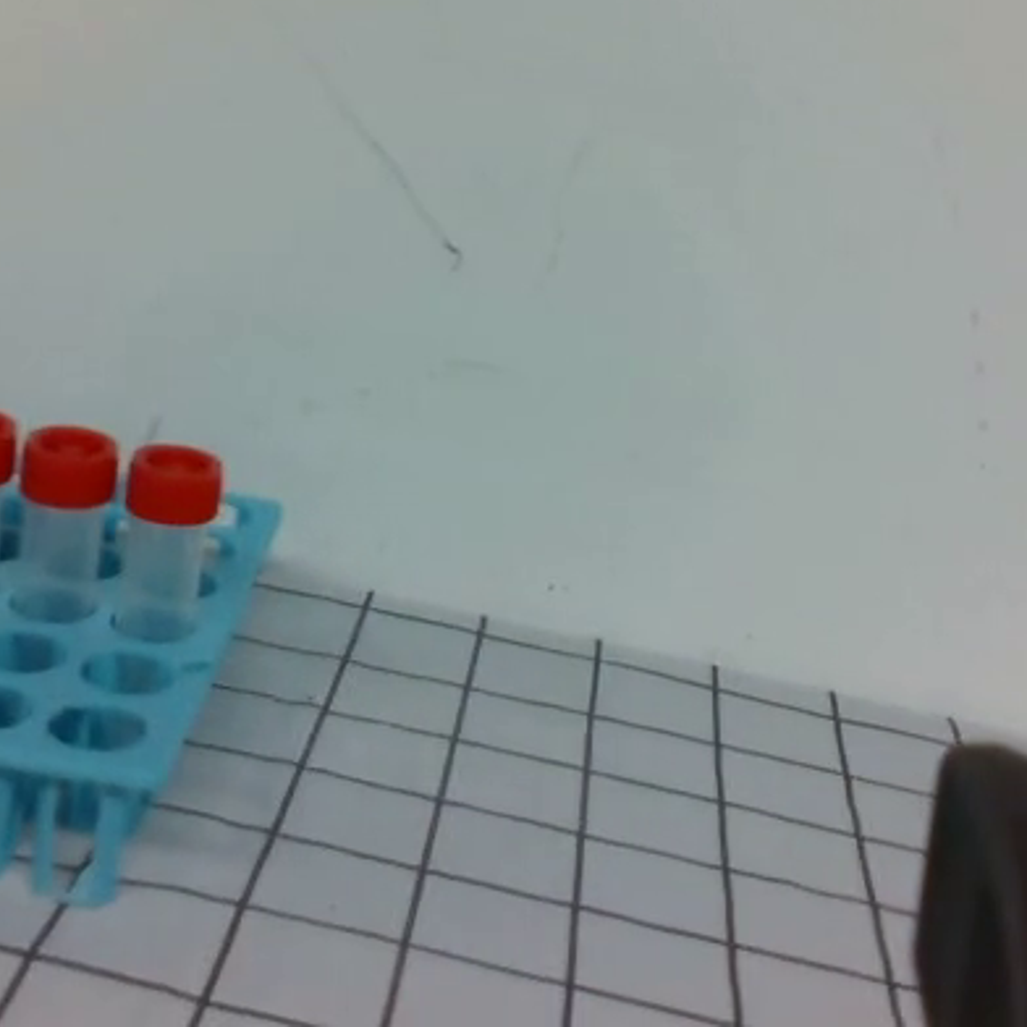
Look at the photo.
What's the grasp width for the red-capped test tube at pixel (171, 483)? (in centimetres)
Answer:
2.7
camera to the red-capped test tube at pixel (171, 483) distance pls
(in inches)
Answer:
20.9
